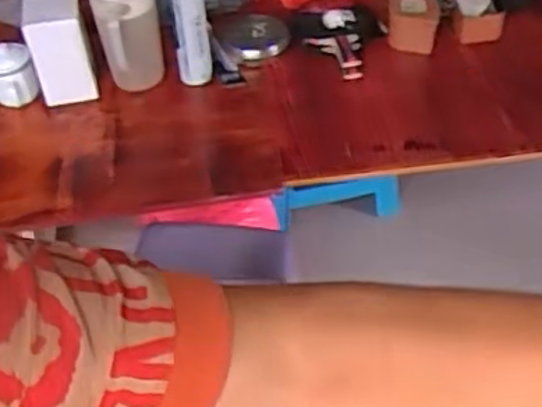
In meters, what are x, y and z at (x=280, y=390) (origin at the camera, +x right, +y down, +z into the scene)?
(0.003, 0.064, 0.286)

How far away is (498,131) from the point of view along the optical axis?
1649 millimetres

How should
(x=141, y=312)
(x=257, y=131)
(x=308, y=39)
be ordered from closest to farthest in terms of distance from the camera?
(x=141, y=312) → (x=257, y=131) → (x=308, y=39)

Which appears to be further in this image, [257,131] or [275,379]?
[257,131]

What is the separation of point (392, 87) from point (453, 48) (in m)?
0.161

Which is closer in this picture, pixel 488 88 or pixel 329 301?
pixel 329 301

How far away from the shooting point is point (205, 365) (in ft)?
0.871

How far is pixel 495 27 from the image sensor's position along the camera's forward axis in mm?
1741

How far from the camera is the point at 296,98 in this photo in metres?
1.721

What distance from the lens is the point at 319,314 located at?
290mm

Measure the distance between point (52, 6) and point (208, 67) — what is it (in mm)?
323

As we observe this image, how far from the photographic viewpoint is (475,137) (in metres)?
1.647

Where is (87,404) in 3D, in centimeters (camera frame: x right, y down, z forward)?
(-5.7, 6.3, 26.0)

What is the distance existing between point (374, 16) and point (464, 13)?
0.187m

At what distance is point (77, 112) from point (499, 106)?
83.9cm

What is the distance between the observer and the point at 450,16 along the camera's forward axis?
176.2cm

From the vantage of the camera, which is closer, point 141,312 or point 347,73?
point 141,312

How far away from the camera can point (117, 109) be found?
1647mm

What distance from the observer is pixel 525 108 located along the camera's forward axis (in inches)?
65.82

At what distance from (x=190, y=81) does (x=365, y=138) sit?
37.4cm

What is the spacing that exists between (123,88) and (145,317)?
1448 millimetres

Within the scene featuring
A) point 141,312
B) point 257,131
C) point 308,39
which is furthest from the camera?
point 308,39

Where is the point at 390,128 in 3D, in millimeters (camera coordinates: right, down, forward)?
(242, -151, 1700)
